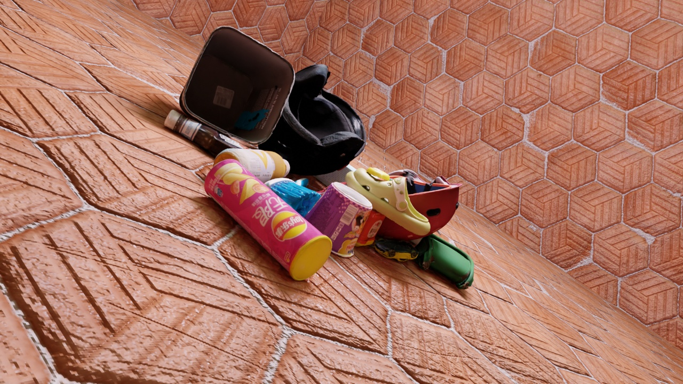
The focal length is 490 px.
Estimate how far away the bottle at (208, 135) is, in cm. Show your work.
Opposite edges: (170, 110), (243, 148)
Physical span ≈ 16.2 cm
Span in the image = √((243 - 170)² + (148 - 110)²) = 82 px
Distance from the camera = focal length · physical span / span in the image = 490 · 16.2 / 82 = 96.8 cm
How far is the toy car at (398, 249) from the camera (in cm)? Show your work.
Opposite edges: (373, 246), (418, 254)
Physical span ≈ 9.2 cm
Span in the image = √((418 - 373)² + (254 - 246)²) = 46 px
Distance from the camera = focal length · physical span / span in the image = 490 · 9.2 / 46 = 98.0 cm
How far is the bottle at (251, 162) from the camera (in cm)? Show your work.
Opposite edges: (221, 151), (287, 174)
Physical span ≈ 12.7 cm
Span in the image = √((287 - 221)² + (174 - 151)²) = 70 px
Distance from the camera = focal length · physical span / span in the image = 490 · 12.7 / 70 = 88.9 cm
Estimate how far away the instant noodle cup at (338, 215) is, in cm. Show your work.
Opposite edges: (367, 199), (332, 253)
Physical span ≈ 11.3 cm
Span in the image = √((367 - 332)² + (253 - 199)²) = 64 px
Distance from the camera = focal length · physical span / span in the image = 490 · 11.3 / 64 = 86.5 cm
